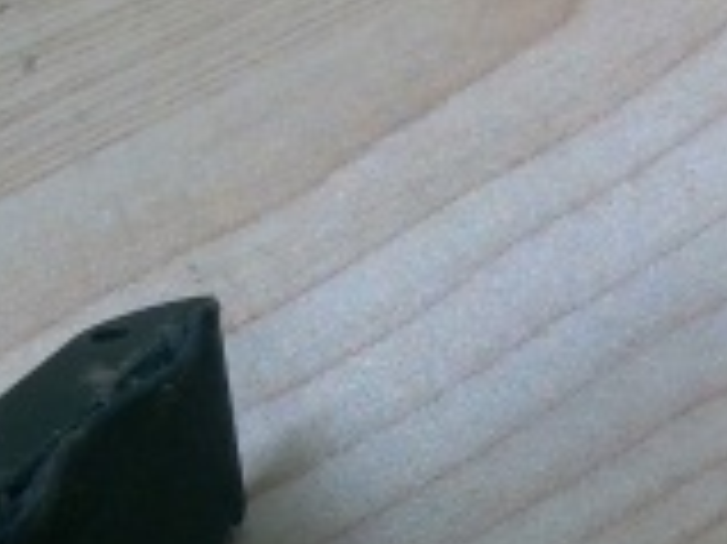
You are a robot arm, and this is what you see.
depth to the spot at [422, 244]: 0.114 m.
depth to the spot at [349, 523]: 0.099 m.
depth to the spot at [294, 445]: 0.104 m.
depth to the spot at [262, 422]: 0.106 m.
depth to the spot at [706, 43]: 0.122 m.
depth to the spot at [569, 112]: 0.120 m.
